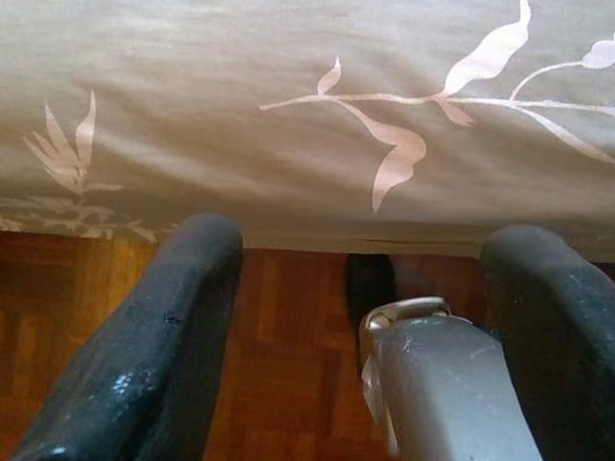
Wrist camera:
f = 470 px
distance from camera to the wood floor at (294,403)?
~72.5 cm
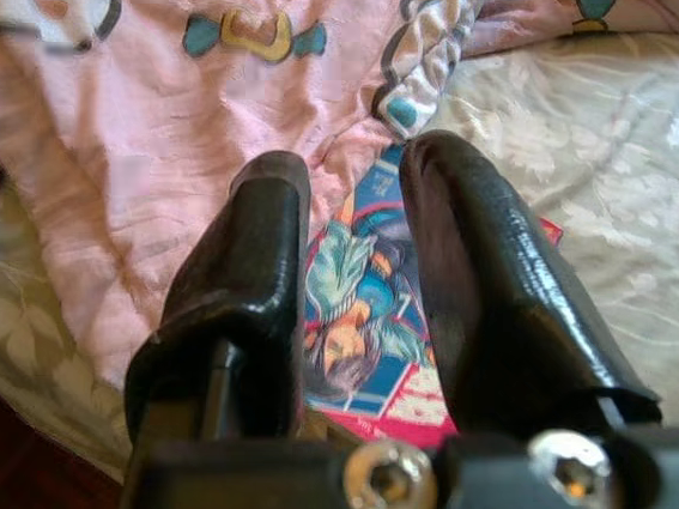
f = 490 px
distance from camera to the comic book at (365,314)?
~30.5 cm
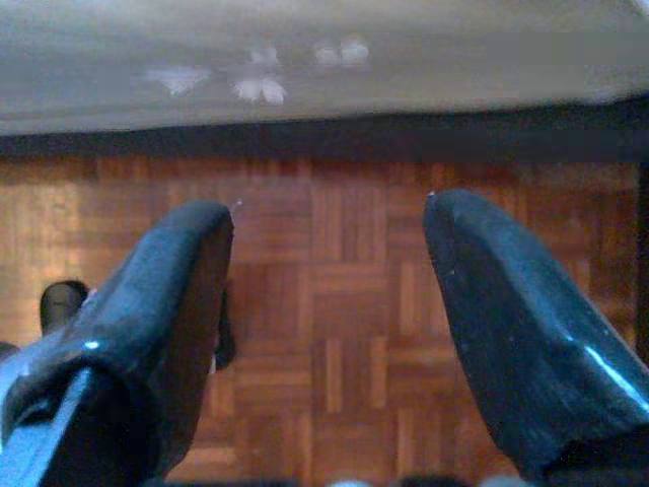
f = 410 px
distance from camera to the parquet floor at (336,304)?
~69.2 cm
